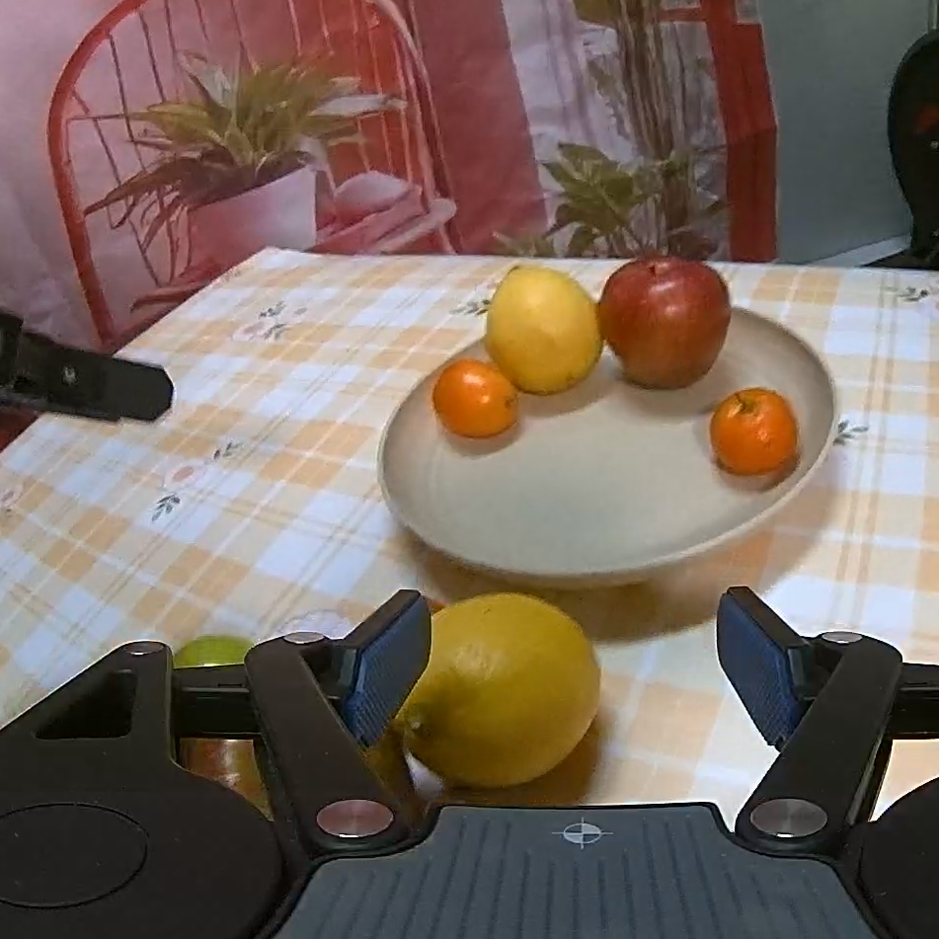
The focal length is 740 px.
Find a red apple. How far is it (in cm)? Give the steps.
Position in the image: (665, 312)
Endpoints: (598, 322), (729, 322)
Span in pixels = 729 - 598 = 131 px
Physical span ~ 5.9 cm
Depth = focal length * physical span / span in pixels = 740 * 5.9 / 131 = 33.3 cm
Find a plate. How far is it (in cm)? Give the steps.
Position in the image: (604, 486)
Endpoints: (389, 504), (836, 415)
Span in pixels = sqrt((836 - 389)**2 + (504 - 415)**2) = 456 px
Physical span ~ 18.2 cm
Depth = focal length * physical span / span in pixels = 740 * 18.2 / 456 = 29.5 cm
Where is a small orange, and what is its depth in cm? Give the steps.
Position in the image: (752, 423)
Endpoints: (709, 431), (797, 431)
Span in pixels = 797 - 709 = 88 px
Physical span ~ 3.5 cm
Depth = focal length * physical span / span in pixels = 740 * 3.5 / 88 = 29.4 cm
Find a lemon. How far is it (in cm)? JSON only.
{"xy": [506, 695], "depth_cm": 17.4}
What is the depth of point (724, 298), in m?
0.32
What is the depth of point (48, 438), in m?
0.45
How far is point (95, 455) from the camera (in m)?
0.41
